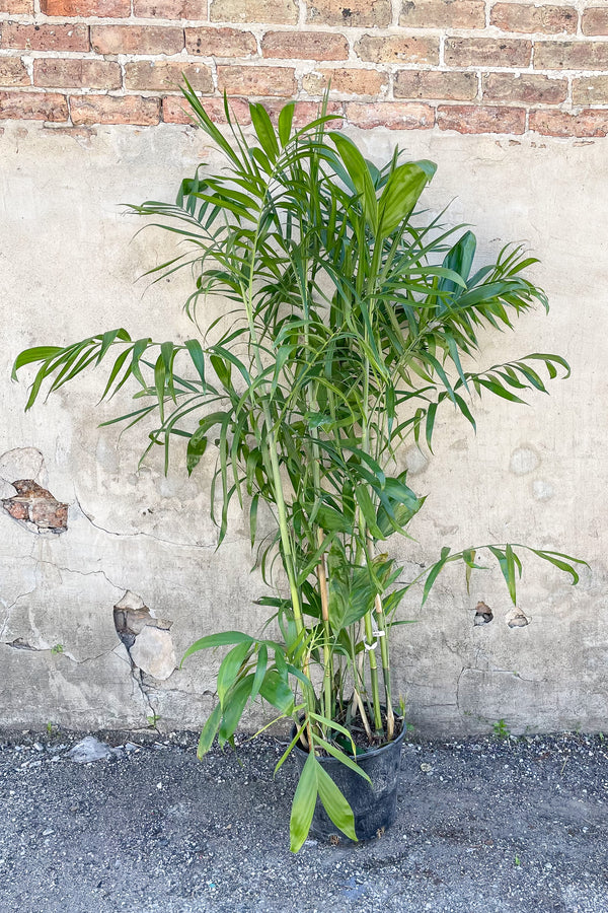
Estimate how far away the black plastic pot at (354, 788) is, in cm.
185.4
